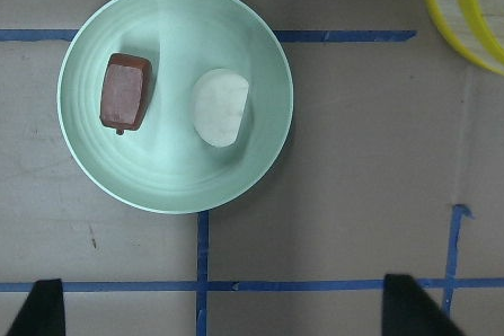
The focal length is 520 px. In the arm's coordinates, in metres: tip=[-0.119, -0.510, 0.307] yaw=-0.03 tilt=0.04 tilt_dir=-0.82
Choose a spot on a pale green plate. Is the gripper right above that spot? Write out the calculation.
Pale green plate: at (194, 29)
Where the gripper would land: (185, 120)
Error right in the image ≈ 0.009 m
Error up in the image ≈ 0.079 m
Image right, in the arm's axes = (cos(yaw), sin(yaw)) = (cos(-0.03), sin(-0.03)) = (1.000, -0.030)
Image up, in the arm's axes = (-sin(yaw), cos(yaw)) = (0.030, 1.000)
Move = error right · image right + error up · image up = 0.009 · (1.000, -0.030) + 0.079 · (0.030, 1.000) = (0.011, 0.079) m
Goal = tip + move = (-0.119, -0.510) + (0.011, 0.079) = (-0.108, -0.431) m
Length of the move = √(0.011² + 0.079²) = 0.080 m
Lined up (within 0.02 m)? 0.080 ≥ 0.02, so no
